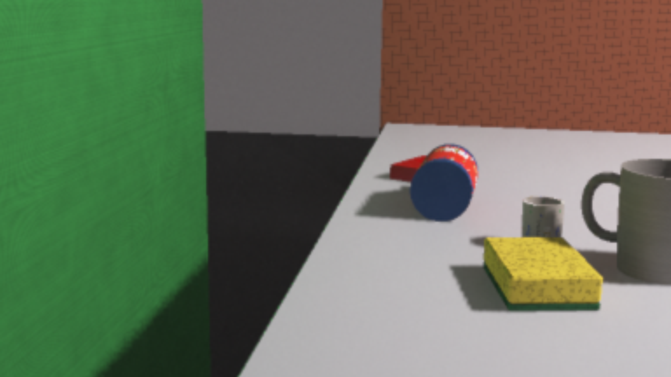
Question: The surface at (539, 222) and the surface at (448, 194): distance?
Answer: ~12 cm.

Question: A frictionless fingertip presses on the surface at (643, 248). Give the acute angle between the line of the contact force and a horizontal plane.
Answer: ~3 degrees.

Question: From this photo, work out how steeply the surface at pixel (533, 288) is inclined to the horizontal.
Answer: ~89 degrees.

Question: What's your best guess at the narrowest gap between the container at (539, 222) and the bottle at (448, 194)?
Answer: ~7 cm.

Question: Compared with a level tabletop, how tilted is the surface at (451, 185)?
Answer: ~90 degrees.

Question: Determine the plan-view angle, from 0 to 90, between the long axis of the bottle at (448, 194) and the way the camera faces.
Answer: ~12 degrees.

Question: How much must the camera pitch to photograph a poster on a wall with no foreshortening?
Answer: ~13 degrees.

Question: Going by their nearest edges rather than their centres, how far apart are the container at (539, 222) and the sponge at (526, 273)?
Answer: ~4 cm.

